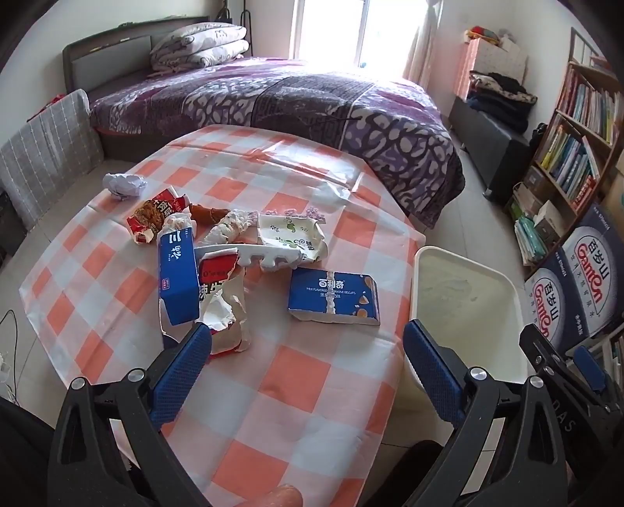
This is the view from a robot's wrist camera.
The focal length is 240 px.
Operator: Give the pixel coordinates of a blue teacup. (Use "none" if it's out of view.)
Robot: none
